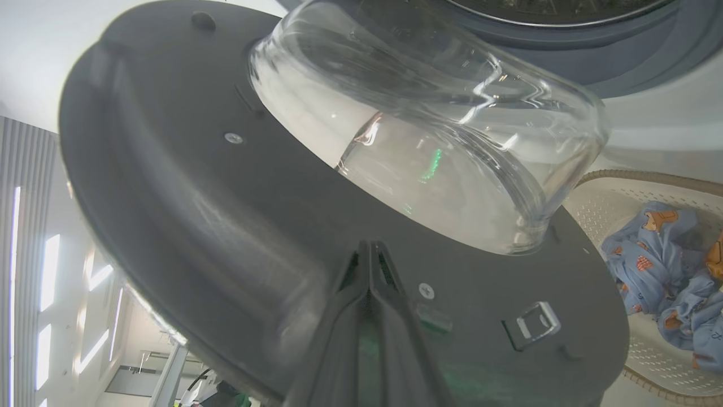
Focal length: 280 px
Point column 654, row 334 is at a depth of 0.364 m.
